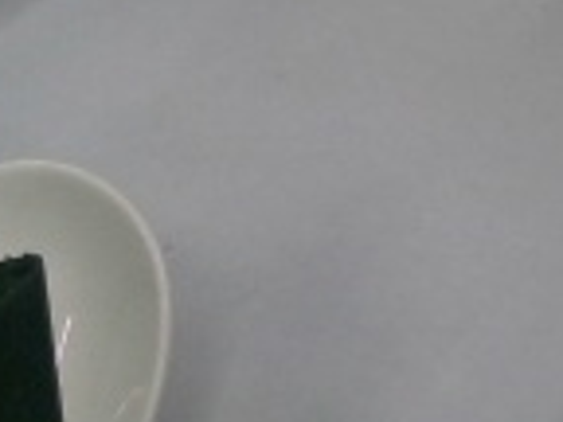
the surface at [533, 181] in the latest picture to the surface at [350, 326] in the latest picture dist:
5 cm.
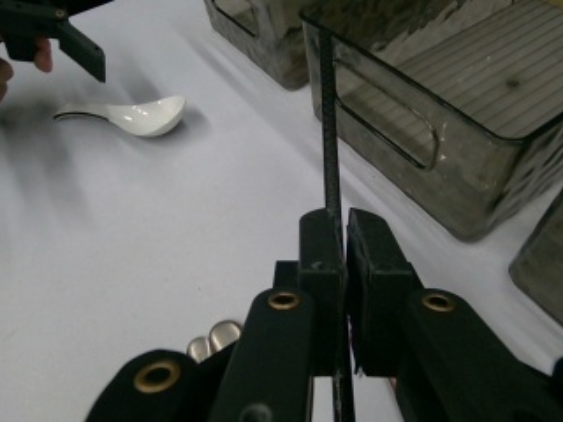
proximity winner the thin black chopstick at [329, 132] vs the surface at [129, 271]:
The thin black chopstick at [329, 132].
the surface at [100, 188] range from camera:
28 cm.
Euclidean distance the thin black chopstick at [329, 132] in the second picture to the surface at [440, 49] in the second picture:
24 cm.
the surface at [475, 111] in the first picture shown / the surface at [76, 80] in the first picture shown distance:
9 cm.
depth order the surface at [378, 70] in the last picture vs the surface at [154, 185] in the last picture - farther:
The surface at [154, 185] in the last picture.
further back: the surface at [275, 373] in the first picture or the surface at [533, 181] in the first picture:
The surface at [533, 181] in the first picture.
